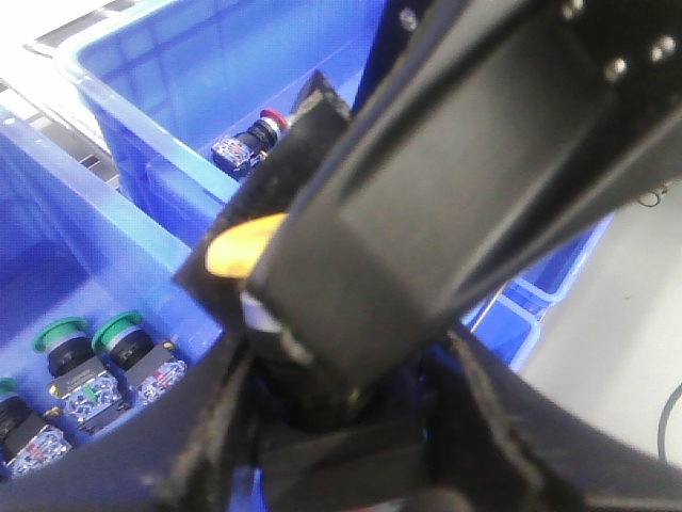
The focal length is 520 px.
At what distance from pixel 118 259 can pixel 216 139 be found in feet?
0.763

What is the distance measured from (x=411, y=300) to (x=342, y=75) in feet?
1.880

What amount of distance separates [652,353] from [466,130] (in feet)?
4.533

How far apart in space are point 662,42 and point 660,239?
5.157ft

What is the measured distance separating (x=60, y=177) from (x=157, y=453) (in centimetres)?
28.2

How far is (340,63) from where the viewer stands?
622 mm

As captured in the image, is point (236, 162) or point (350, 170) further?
point (236, 162)

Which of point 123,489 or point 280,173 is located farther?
point 280,173

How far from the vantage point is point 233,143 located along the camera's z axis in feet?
1.623

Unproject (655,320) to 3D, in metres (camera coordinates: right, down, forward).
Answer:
(0.759, 0.214, 1.275)

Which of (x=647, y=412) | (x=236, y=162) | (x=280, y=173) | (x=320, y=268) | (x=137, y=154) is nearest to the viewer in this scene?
(x=320, y=268)

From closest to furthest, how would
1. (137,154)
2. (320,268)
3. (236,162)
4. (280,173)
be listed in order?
1. (320,268)
2. (280,173)
3. (137,154)
4. (236,162)

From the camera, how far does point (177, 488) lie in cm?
5.5

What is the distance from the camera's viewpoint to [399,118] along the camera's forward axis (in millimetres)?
71

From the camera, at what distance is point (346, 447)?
3.45 inches

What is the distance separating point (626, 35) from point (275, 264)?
64 mm

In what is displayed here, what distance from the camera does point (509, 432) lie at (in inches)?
2.61

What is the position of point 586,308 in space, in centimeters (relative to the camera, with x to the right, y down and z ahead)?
(60.6, 19.0, 130.3)

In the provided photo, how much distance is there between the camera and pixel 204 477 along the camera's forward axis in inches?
2.54

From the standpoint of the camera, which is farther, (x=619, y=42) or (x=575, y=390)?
(x=575, y=390)

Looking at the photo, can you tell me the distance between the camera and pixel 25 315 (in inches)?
16.39

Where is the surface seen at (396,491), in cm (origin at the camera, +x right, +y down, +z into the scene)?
(0.9, 4.4, 9.0)

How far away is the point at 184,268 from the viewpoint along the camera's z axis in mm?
119
